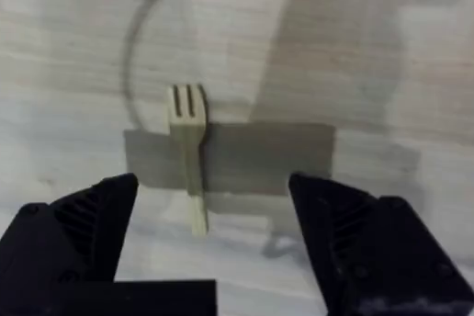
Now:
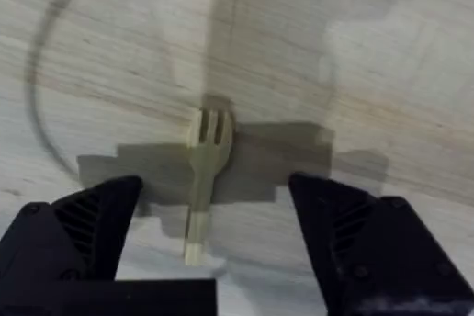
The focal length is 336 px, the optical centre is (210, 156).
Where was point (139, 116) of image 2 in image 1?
[124, 101]
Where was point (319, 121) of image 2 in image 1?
[283, 80]
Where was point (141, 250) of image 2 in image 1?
[150, 223]
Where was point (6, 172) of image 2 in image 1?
[39, 165]
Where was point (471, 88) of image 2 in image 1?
[440, 15]
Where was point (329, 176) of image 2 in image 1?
[309, 134]
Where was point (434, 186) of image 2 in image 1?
[429, 129]
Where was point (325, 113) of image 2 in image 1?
[287, 70]
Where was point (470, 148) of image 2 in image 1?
[460, 81]
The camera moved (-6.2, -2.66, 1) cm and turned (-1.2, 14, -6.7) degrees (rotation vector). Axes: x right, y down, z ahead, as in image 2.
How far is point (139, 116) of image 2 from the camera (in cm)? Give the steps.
In image 1: (124, 101)
Lens distortion: small
Without the rotation = (124, 101) rotated by (1.2, -14, 6.7) degrees = (37, 72)
Parallax in x = 37 - 139 = -102 px
Pixels from centre = 37 - 210 = -173 px
Depth = (focal length × move right - pixels from centre × move ahead) / parallax = (336 × (-6.2) - (-173) × 1) / (-102) = (-2083.2 - (-173)) / (-102) = -1910.2 / (-102) = 18.7 cm
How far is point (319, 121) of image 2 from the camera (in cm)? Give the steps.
In image 1: (283, 80)
Lens distortion: small
Without the rotation = (283, 80) rotated by (1.2, -14, 6.7) degrees = (209, 79)
Parallax in x = 209 - 319 = -110 px
Pixels from centre = 209 - 210 = -1 px
Depth = (focal length × move right - pixels from centre × move ahead) / parallax = (336 × (-6.2) - (-1) × 1) / (-110) = (-2083.2 - (-1)) / (-110) = -2082.2 / (-110) = 18.9 cm
